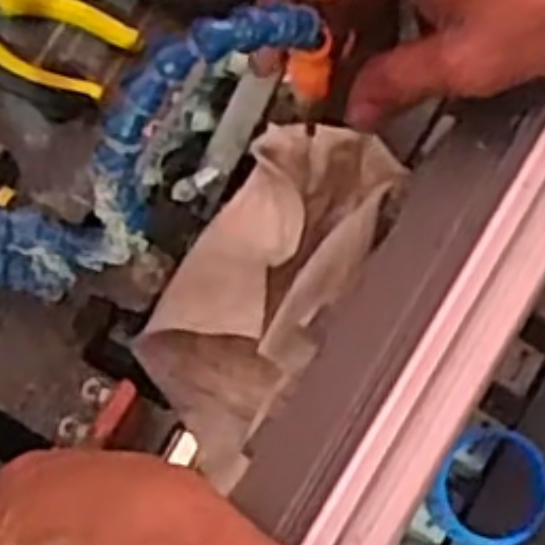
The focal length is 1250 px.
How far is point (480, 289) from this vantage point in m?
0.460

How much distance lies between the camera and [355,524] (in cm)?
43.4

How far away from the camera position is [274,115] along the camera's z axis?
54.4cm

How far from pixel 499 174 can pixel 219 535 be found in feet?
0.570

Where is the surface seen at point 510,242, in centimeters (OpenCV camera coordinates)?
(8.7, -1.1, 46.0)

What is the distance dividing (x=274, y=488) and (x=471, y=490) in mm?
139

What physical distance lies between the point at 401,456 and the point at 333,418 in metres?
0.032

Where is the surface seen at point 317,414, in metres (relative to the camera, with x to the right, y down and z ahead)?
(0.017, 0.053, 0.469)

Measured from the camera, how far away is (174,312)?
536mm

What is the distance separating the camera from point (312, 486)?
0.455m

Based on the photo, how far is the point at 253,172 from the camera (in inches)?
21.05

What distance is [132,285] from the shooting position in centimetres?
54.0

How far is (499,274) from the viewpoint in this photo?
0.460 m

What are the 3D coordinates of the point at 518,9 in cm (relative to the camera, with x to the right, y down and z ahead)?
(8.3, -8.9, 43.0)

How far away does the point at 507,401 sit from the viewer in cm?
57.9
